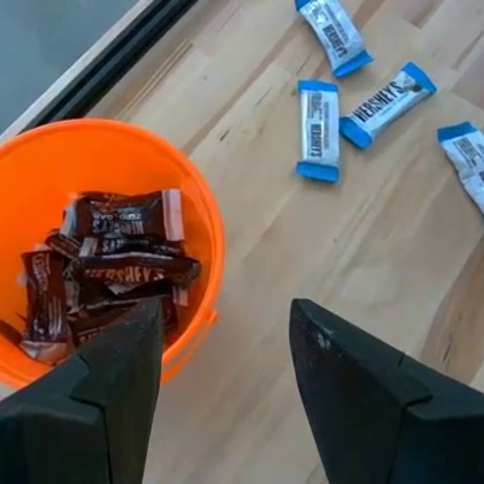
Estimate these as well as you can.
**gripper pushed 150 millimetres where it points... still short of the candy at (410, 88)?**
yep

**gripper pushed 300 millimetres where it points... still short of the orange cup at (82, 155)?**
nope

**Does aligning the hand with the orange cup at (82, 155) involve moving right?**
nope

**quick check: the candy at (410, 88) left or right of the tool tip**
right

